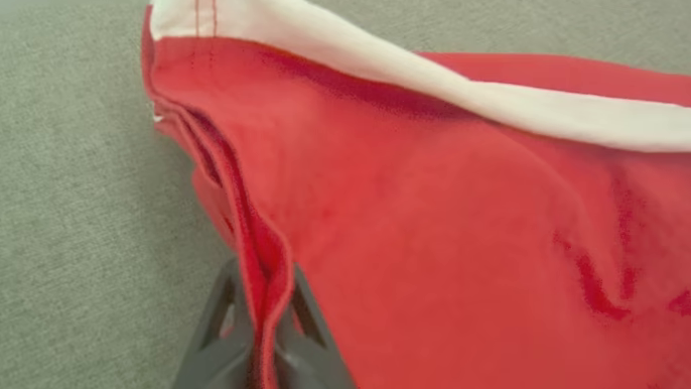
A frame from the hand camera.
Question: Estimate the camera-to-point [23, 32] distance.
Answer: around 18 cm

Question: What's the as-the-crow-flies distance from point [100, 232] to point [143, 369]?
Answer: around 5 cm

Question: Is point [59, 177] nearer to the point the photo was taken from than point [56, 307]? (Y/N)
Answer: N

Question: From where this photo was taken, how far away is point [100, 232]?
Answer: around 16 cm

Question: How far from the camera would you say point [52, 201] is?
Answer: around 16 cm

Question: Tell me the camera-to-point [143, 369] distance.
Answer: around 14 cm

